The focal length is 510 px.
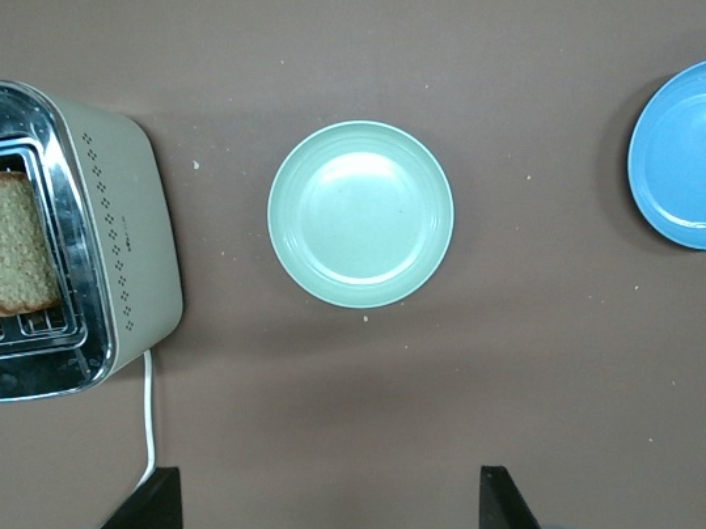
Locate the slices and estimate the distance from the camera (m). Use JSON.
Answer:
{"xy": [0, 249], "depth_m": 0.378}

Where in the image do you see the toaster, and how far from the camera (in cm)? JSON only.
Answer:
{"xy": [123, 241], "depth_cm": 44.7}

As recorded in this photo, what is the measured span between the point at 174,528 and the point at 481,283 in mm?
476

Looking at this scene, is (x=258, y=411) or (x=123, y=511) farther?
(x=258, y=411)

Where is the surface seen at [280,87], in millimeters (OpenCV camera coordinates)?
(-77, -189, 552)

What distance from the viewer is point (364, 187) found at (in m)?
0.558

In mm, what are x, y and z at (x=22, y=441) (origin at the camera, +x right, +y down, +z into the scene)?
(-403, 217, 615)

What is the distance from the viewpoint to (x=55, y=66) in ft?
1.824

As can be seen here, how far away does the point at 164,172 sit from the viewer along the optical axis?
56.8 cm

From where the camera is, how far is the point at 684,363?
57.9cm

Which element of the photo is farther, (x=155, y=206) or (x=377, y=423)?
(x=377, y=423)

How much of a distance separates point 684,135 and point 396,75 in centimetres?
31.4

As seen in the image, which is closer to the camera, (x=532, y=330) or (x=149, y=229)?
(x=149, y=229)

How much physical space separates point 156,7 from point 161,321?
0.329 metres

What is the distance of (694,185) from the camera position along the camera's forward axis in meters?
0.540

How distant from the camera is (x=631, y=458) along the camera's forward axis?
0.597 m

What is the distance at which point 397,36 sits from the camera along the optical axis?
54.1cm

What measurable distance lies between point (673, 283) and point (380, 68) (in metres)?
0.408

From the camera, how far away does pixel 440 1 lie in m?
0.535
